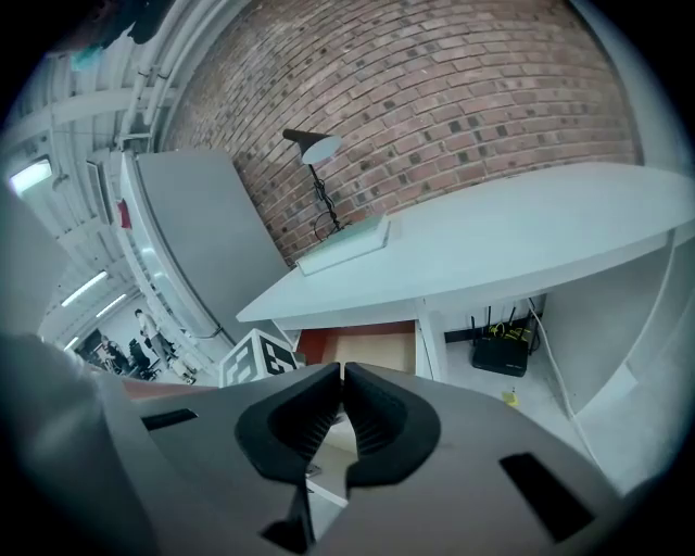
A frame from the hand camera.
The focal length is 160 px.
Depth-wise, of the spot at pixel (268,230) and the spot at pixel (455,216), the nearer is the spot at pixel (455,216).
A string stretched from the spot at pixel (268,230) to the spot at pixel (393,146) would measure 78.3 cm.
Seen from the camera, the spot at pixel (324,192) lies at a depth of 58.3 cm.
